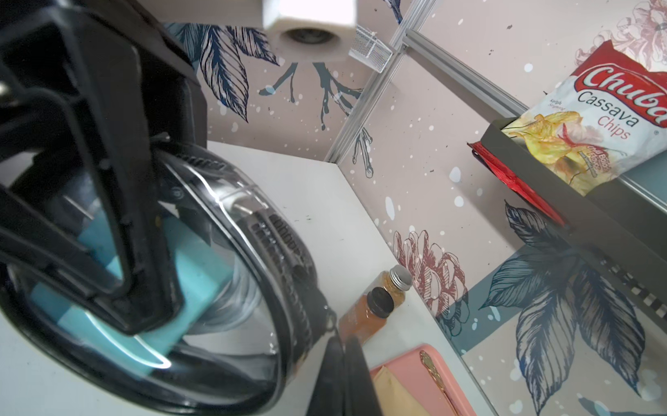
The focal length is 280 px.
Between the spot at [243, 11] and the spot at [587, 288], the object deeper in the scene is the spot at [587, 288].
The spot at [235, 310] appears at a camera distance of 100 mm.
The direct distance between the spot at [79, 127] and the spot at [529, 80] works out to 690 mm.
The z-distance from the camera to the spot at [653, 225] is 373 mm.
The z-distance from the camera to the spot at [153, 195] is 83 mm.
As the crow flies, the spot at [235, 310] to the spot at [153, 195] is 45 mm.
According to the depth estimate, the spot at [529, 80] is 531 mm from the camera.
